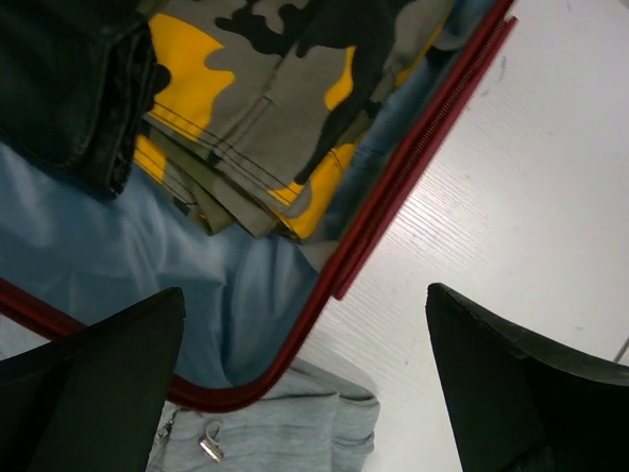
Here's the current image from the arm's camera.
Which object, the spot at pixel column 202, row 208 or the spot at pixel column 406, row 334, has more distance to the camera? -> the spot at pixel column 406, row 334
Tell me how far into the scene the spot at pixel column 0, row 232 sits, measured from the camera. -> 11.0 inches
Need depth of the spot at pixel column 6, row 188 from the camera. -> 11.7 inches
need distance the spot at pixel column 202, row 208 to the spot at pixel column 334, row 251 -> 3.4 inches
